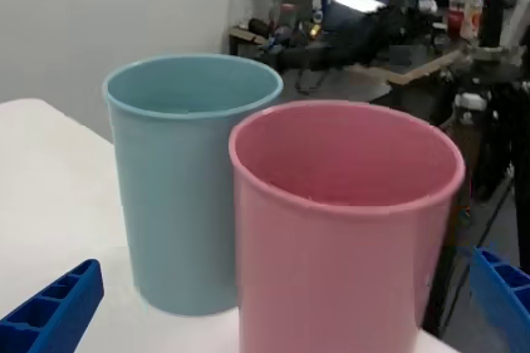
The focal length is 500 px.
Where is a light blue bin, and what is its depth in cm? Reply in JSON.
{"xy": [170, 132], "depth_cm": 39.3}
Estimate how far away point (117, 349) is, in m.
0.45
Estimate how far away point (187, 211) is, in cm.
43.1
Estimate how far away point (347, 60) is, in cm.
65.4
